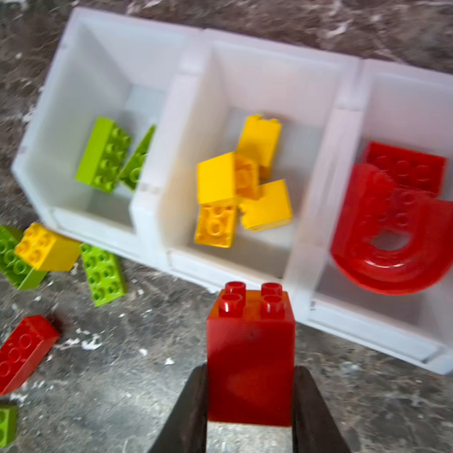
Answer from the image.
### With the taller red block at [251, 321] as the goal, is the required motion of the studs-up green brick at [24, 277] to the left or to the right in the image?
Right

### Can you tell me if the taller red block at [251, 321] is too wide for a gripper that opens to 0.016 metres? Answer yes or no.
Yes

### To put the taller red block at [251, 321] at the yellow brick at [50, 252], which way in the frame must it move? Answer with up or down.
Up

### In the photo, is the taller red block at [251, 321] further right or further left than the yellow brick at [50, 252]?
Right

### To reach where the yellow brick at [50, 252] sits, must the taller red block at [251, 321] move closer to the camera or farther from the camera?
Farther

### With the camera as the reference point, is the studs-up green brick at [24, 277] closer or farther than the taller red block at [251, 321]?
Farther

